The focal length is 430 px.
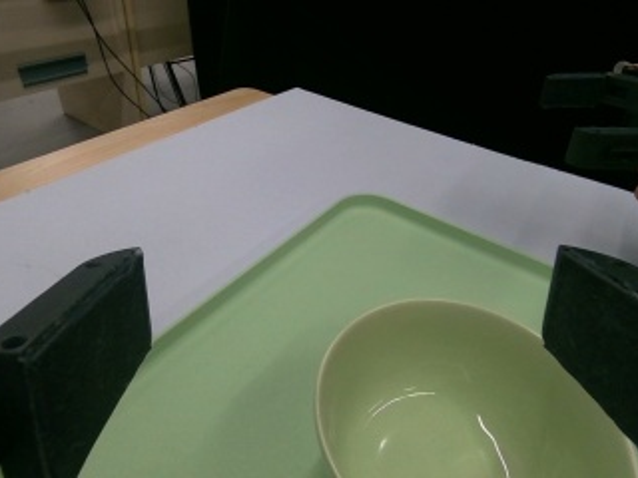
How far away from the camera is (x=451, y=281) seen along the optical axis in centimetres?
32.8

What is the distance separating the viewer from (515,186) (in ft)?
1.501

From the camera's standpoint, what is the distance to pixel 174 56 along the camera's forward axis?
1548 millimetres

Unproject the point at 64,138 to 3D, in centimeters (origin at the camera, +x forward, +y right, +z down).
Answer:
(163.2, -99.0, -39.2)

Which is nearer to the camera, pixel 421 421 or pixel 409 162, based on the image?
pixel 421 421

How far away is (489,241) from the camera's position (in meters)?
0.355

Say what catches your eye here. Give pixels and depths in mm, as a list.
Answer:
- bowl (463, 399): 231 mm

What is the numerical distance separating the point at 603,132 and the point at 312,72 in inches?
40.41

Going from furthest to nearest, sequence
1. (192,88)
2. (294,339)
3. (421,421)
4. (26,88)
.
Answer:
(192,88), (26,88), (294,339), (421,421)

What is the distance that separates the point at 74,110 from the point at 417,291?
1898 mm

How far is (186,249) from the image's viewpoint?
332 mm

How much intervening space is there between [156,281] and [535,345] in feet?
0.777

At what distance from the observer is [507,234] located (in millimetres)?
386

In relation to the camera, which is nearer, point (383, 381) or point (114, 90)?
point (383, 381)

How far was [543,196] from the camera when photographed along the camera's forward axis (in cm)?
44.4

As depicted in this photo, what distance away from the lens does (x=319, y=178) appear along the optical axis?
437mm

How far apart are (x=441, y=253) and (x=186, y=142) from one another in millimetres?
299

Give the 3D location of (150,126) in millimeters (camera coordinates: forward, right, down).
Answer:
(532, -211, -141)
